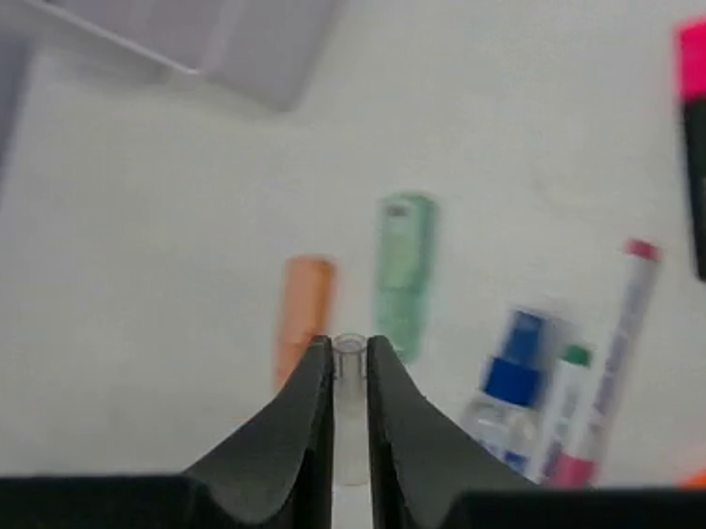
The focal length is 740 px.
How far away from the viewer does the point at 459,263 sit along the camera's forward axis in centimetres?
37.7

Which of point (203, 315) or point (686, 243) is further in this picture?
point (203, 315)

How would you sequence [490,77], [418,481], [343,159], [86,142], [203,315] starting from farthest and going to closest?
[86,142] → [203,315] → [343,159] → [490,77] → [418,481]

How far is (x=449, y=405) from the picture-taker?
36.3 cm

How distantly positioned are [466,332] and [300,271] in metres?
0.12

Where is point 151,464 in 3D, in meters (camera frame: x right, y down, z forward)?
(-0.137, 0.136, 0.502)

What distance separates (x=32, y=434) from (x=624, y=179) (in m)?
0.51

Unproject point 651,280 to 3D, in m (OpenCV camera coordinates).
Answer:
(0.127, 0.007, 0.311)

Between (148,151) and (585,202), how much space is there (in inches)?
14.85

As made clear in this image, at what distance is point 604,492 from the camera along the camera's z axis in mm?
34

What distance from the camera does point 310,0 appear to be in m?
0.41

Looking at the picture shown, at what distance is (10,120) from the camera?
2.364 feet

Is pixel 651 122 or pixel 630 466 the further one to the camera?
pixel 651 122

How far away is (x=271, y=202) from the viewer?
482 millimetres

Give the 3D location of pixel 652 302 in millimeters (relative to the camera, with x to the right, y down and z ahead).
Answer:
(126, 16, 305)

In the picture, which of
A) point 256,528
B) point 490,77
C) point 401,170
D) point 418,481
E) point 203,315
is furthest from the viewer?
point 203,315

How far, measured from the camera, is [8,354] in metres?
0.67

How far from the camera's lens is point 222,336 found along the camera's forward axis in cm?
48.3

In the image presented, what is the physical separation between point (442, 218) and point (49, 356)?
39.7 centimetres

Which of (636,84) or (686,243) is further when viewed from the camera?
(636,84)

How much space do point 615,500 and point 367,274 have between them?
0.38m

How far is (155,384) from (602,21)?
0.37 metres

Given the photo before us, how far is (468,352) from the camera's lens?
362 millimetres
